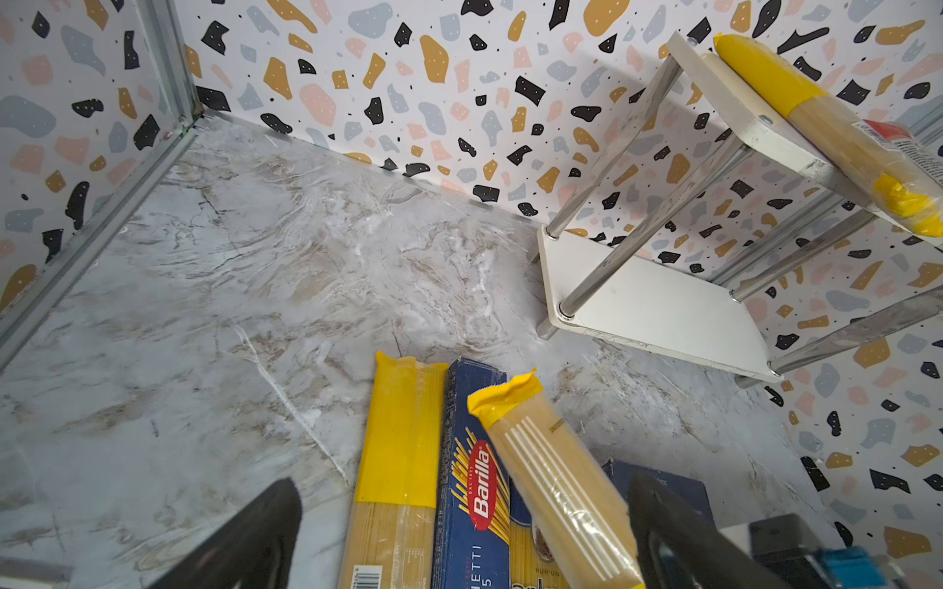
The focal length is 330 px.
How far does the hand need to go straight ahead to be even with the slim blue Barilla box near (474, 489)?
around 0.161 m

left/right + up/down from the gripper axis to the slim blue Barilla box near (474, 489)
0.008 m to the right; 0.221 m down

